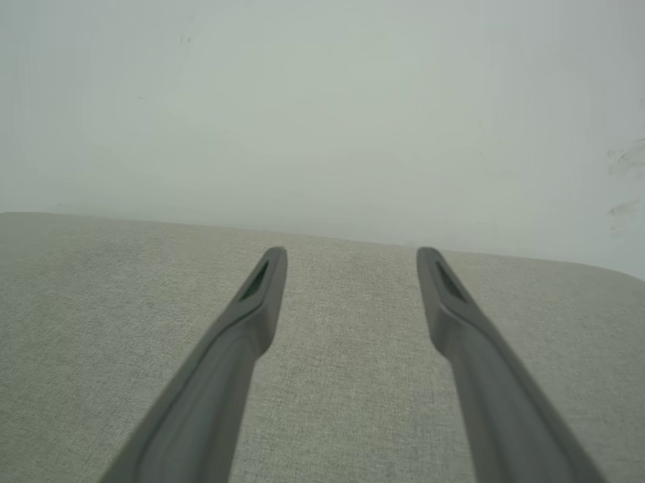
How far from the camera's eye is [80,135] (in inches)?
25.95

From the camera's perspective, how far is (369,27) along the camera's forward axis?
0.470 meters

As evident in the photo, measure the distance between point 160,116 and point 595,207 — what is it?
781 mm

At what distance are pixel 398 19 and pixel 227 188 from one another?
1.340 ft

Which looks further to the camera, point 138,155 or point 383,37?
point 138,155

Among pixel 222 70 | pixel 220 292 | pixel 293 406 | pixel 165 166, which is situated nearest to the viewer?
pixel 293 406

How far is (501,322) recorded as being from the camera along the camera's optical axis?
30.4 centimetres

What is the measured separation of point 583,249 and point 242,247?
593 mm

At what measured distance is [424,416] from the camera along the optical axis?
226 mm

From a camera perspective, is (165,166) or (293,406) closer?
(293,406)

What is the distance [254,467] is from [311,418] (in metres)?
0.045

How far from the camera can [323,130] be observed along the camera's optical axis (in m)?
0.555

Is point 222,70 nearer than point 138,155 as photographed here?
Yes

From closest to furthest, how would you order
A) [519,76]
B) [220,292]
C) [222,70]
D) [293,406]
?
[293,406] < [220,292] < [519,76] < [222,70]

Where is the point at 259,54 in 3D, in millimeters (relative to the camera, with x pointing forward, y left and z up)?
(518, 100, 297)

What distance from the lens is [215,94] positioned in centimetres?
56.3

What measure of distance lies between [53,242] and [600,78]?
0.802 m

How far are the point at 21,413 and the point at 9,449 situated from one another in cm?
2.6

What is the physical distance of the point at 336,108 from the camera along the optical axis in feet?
1.748

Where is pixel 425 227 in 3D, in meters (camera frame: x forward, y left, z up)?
(0.602, -0.193, 0.026)

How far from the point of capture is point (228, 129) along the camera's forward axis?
1.930 ft

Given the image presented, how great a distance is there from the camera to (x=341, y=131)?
0.548m

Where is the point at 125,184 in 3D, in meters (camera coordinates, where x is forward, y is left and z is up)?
(0.691, 0.399, 0.118)
